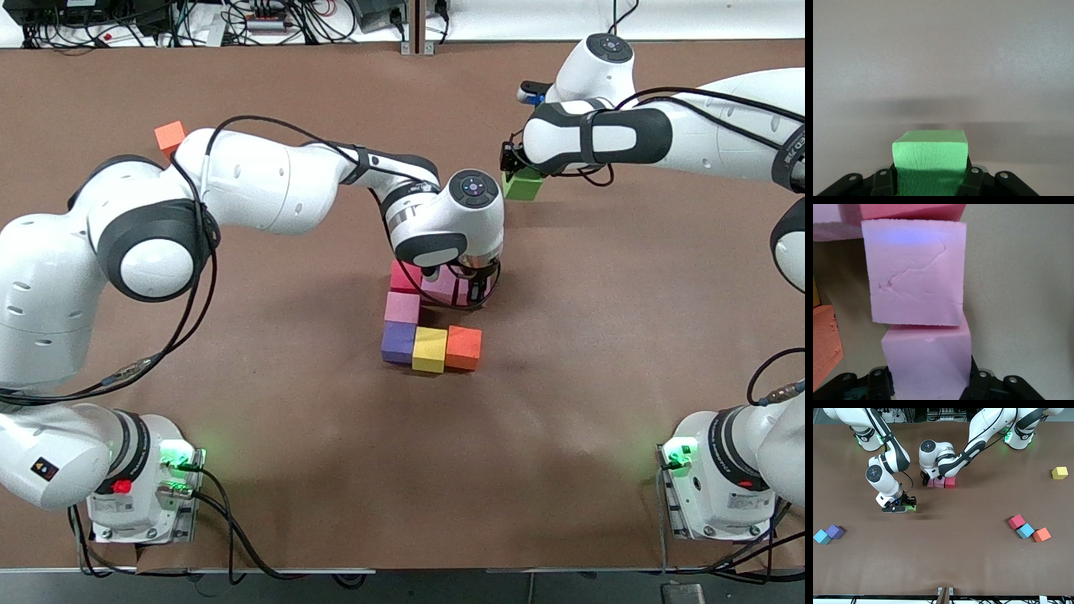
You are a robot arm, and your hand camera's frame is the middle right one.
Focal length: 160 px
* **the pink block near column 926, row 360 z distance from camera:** 11 cm
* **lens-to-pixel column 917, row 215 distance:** 9 cm
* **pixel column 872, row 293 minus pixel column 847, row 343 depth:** -8 cm
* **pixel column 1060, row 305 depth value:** 16 cm
